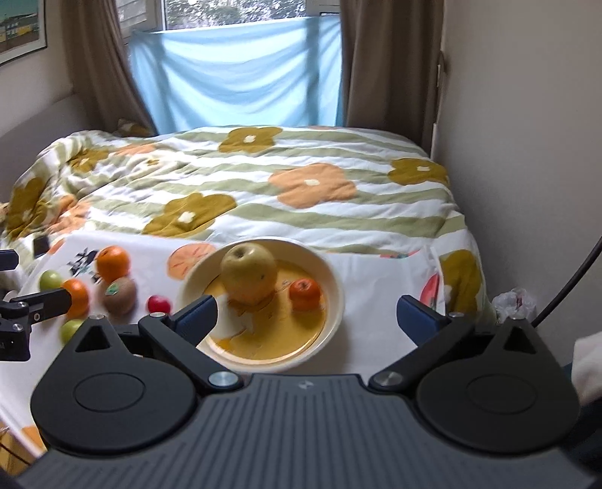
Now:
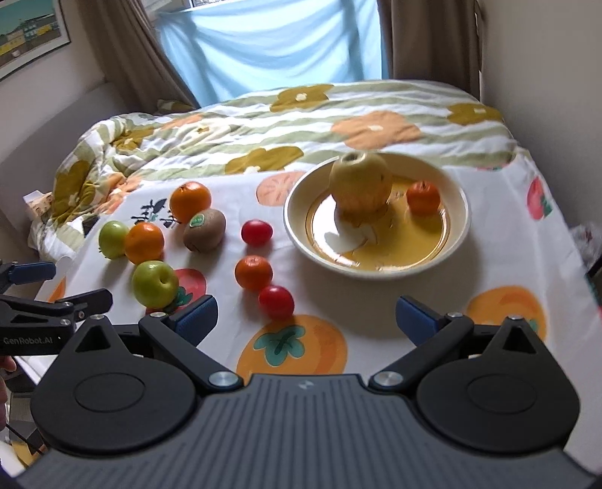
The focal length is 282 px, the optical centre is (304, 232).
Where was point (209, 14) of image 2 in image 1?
[178, 39]
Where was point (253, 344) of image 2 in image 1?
hidden
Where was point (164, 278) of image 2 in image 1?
hidden
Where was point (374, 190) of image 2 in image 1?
[255, 286]
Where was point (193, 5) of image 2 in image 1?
[165, 27]
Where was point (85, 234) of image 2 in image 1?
[35, 254]
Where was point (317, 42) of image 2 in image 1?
[277, 80]
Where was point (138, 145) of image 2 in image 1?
[92, 168]
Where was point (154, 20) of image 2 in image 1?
[126, 37]
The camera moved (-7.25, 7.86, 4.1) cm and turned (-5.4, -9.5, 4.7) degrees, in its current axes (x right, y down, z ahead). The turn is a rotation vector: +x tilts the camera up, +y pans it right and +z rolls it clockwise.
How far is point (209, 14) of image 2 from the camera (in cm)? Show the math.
Match in image 1: (178, 39)
Lens distortion: too large to triangulate
Depth by eye ≈ 120.4 cm
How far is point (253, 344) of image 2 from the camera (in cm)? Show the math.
Match in image 1: hidden, so can't triangulate
Depth by eye ≈ 23.4 cm
